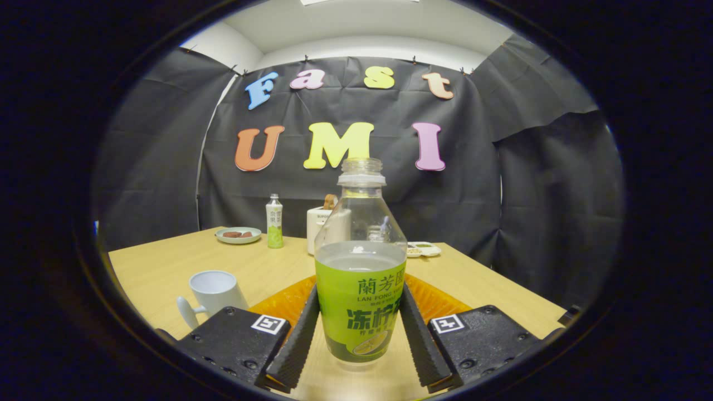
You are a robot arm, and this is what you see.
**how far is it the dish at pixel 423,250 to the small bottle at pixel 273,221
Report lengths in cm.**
54.2 centimeters

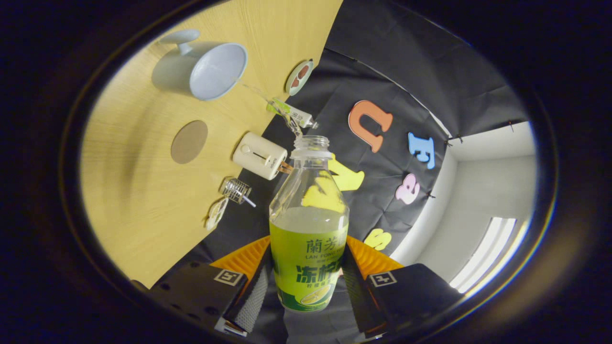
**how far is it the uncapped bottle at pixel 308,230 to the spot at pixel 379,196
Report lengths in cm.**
99.2 centimeters

